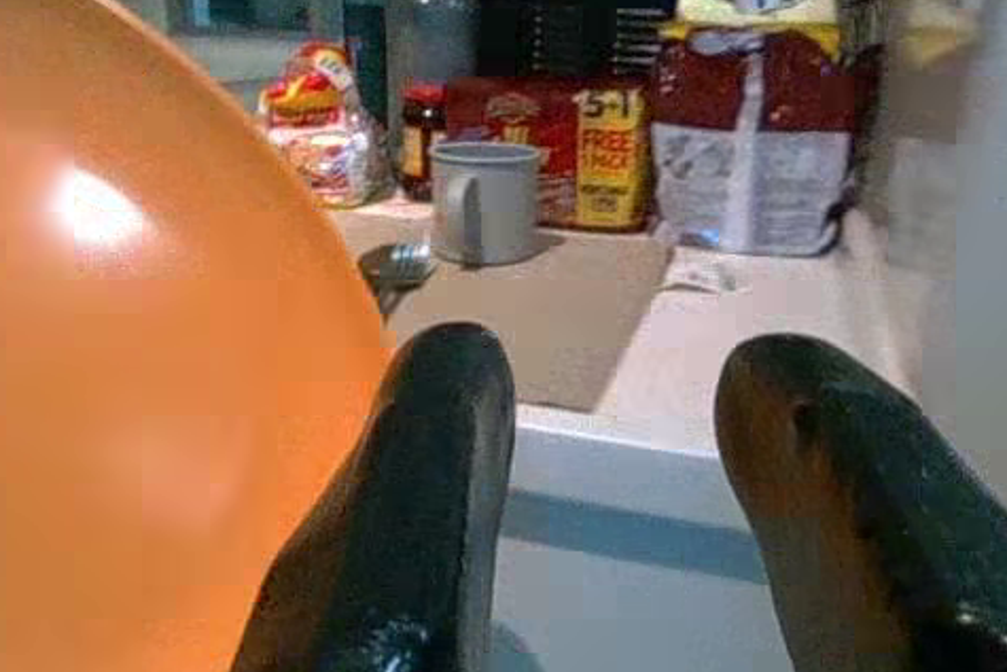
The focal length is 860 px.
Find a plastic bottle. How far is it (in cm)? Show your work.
Pixel: (433, 7)
Opposite edges: (386, 41), (475, 41)
Span in the image = 475 - 386 = 89 px
Actual span ~ 8.8 cm
Distance = focal length * actual span / span in the image = 860 * 8.8 / 89 = 85.0 cm
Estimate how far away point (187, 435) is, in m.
0.23
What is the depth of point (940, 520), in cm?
6.4
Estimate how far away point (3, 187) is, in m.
0.22
